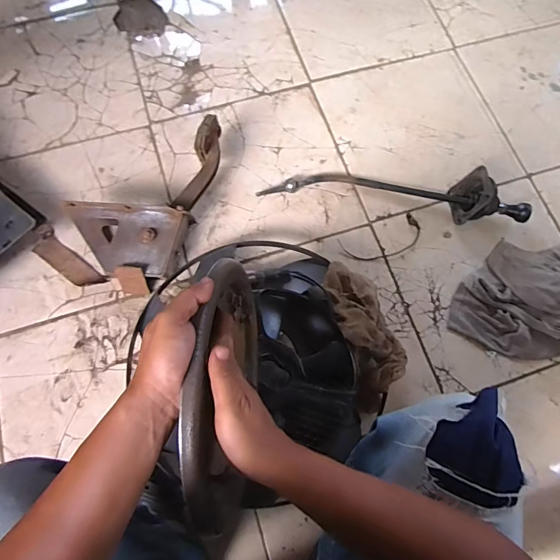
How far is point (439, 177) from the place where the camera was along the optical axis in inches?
35.91

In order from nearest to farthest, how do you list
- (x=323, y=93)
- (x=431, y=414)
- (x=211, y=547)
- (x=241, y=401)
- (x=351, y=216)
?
1. (x=241, y=401)
2. (x=431, y=414)
3. (x=211, y=547)
4. (x=351, y=216)
5. (x=323, y=93)

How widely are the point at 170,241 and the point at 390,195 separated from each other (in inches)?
19.17

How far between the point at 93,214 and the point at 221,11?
64.9 centimetres

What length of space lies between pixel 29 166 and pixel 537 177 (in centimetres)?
114.1

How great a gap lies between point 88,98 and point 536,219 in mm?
1069

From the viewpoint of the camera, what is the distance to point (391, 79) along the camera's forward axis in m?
0.985

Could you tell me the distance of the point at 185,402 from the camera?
13.55 inches

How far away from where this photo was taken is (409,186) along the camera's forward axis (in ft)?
2.979

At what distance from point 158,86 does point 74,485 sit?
91.9cm

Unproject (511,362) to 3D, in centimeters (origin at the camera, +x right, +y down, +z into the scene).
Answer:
(45.7, 16.3, 78.4)

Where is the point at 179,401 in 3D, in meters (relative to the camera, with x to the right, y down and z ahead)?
(-0.084, 0.102, 0.345)

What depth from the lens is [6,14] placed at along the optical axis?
3.379 ft

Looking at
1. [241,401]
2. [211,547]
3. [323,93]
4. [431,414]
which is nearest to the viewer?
[241,401]

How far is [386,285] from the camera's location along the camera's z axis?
2.752 ft

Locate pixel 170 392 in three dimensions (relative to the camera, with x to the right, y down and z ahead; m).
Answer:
(-0.090, 0.093, 0.340)

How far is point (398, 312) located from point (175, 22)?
912 millimetres

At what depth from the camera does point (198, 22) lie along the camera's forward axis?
103.2 centimetres

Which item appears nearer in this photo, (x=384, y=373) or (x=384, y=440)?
(x=384, y=440)

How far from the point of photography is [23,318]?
79.2cm

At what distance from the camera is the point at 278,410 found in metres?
0.673

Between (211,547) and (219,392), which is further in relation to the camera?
(211,547)

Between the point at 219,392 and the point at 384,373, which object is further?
the point at 384,373
